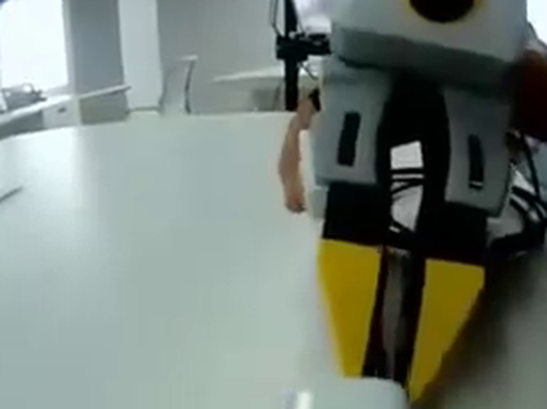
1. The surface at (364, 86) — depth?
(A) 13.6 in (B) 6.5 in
B
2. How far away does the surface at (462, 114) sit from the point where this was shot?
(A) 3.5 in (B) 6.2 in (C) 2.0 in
B
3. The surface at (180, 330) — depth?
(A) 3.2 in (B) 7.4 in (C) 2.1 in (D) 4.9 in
B
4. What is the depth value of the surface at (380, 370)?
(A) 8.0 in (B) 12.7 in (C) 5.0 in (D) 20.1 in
C
